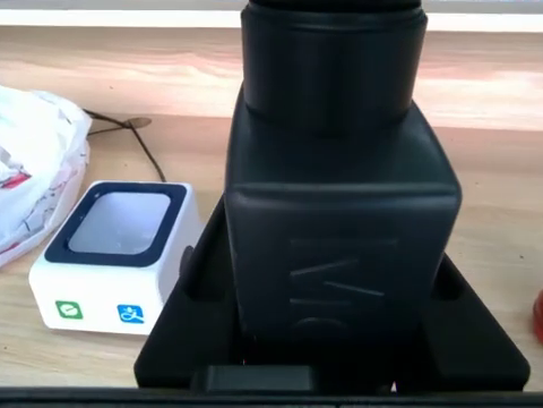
Quick one: the spot at 223,376 or the spot at 173,263, which is farther out from the camera? Answer: spot at 173,263
What depth would a depth sensor at the camera report for the spot at 470,300 (inches)? Digits only. Answer: 3.1
Camera-to-spot at 108,275 range (inches)? Digits only. Answer: 10.0
How far are the spot at 410,119 and the spot at 470,300 from each other (inches)? Digits only. Answer: 1.7
